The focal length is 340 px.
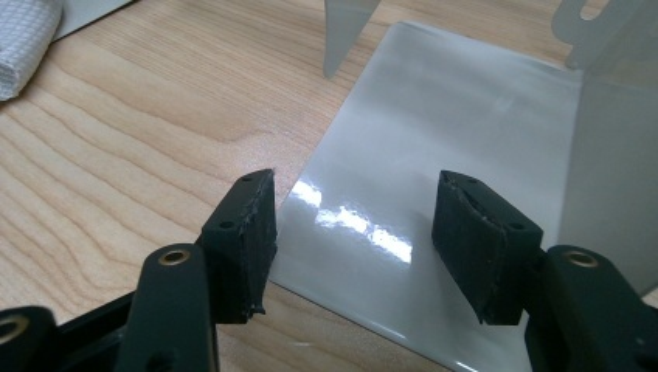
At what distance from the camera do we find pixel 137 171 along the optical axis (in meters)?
0.122

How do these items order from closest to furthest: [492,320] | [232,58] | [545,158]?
[492,320]
[545,158]
[232,58]

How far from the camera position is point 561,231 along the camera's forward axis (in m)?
0.107

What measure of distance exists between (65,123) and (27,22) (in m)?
0.068

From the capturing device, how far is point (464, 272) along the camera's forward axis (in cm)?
7.9

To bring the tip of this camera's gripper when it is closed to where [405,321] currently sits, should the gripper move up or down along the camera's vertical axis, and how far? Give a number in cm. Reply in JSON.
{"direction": "down", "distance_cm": 3.3}

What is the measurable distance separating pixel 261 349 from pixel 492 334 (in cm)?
6.4

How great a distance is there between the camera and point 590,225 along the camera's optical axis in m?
0.092

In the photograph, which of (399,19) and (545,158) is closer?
(545,158)

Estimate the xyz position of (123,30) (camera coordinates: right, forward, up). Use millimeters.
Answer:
(-99, 161, 75)

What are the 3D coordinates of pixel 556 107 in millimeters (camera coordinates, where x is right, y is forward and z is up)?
(94, 138, 32)

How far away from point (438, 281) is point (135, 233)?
0.098 meters

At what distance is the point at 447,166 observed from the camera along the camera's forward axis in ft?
0.406

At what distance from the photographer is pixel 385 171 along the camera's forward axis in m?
0.123

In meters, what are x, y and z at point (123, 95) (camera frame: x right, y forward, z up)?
(-0.086, 0.140, 0.038)

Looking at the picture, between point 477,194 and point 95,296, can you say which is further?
point 95,296

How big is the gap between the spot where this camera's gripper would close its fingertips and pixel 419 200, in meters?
0.023

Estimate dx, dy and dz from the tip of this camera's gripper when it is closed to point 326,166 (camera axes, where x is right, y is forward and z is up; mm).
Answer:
(-9, 11, 14)

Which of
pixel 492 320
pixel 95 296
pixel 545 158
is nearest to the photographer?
pixel 492 320

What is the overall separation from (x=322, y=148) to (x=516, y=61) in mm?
100

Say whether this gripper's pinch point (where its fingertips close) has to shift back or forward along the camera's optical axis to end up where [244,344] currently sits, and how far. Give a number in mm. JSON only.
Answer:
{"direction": "back", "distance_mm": 18}

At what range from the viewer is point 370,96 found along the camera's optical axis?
0.140m

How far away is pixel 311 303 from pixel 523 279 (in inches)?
2.26

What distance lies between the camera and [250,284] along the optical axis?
0.230 feet

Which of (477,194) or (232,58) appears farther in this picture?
(232,58)

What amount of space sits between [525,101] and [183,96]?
0.142m

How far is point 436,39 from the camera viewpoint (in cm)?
15.9
